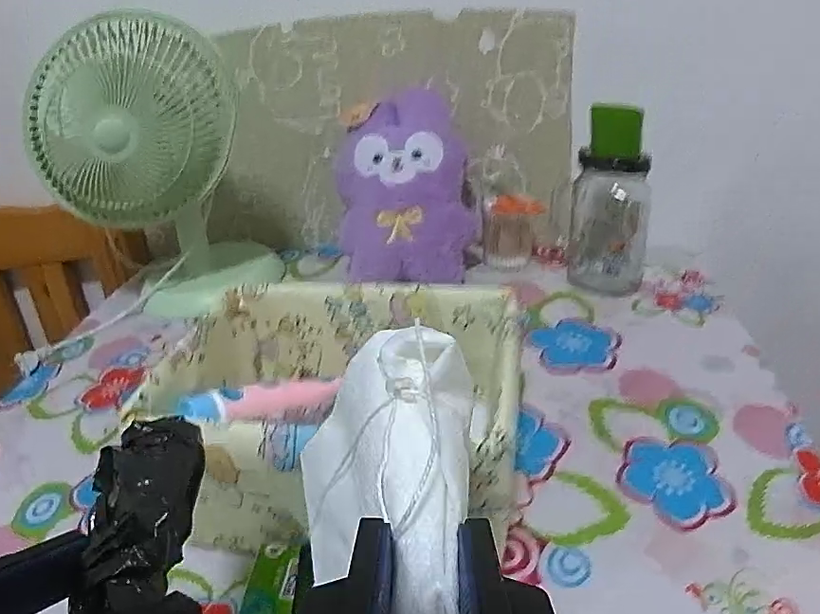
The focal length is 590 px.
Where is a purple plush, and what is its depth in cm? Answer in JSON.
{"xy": [407, 225], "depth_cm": 55.3}
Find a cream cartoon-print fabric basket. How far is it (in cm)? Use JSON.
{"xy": [275, 333], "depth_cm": 39.6}
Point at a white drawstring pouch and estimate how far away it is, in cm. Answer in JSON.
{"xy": [386, 457], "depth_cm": 13.1}
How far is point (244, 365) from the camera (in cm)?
39.2
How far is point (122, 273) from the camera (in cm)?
71.3
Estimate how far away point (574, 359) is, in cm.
46.8
